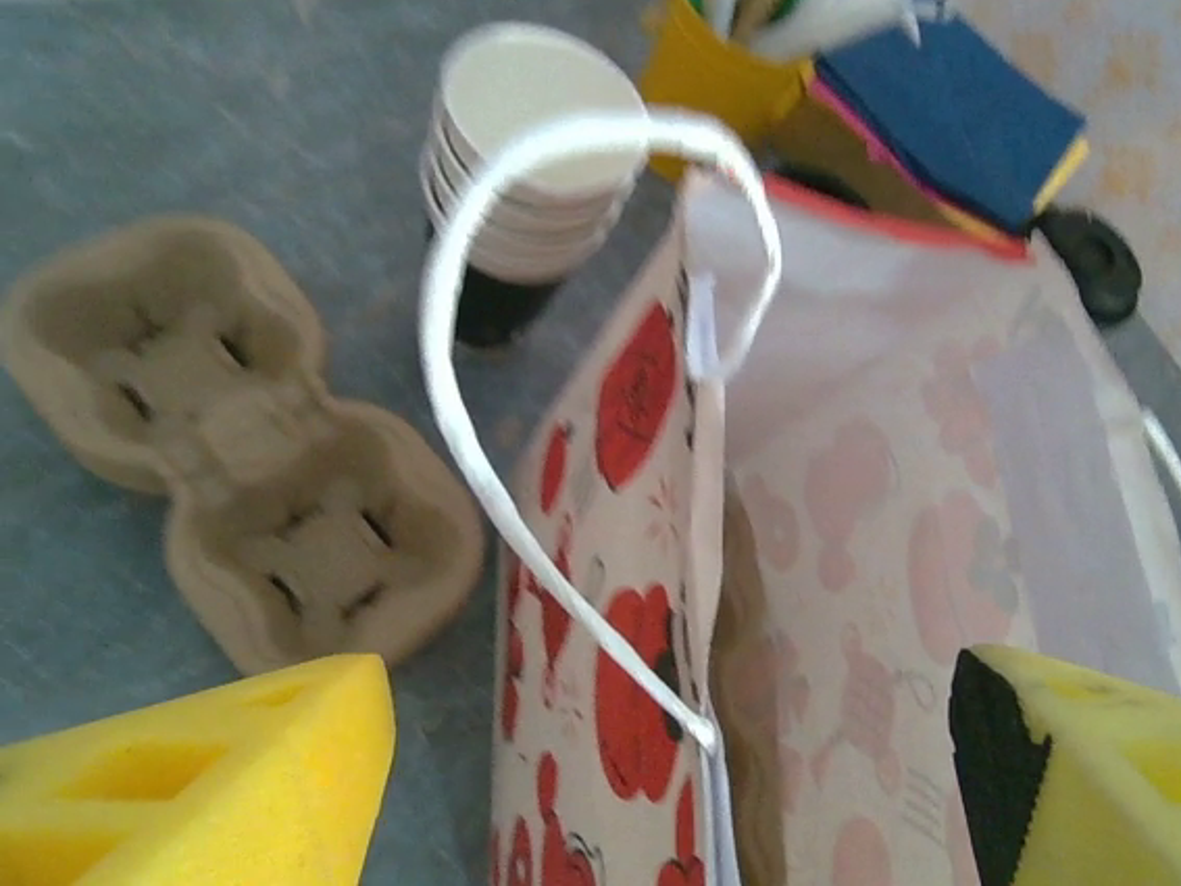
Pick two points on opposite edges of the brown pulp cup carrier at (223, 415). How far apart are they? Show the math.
Actual size ≈ 21.6 cm
Endpoints: (88, 242), (408, 651)
Size in pixels = √((408 − 88)² + (651 − 242)²) = 519 px
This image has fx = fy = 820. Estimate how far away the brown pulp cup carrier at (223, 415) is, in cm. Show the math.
Distance = focal length × actual size ÷ size in pixels = 820 × 21.6 ÷ 519 = 34.1 cm
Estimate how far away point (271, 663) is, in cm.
29.7
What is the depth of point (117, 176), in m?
0.429
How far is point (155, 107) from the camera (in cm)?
45.6
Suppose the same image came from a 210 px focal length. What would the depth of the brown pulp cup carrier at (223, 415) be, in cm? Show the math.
Distance = focal length × actual size ÷ size in pixels = 210 × 21.6 ÷ 519 = 8.7 cm
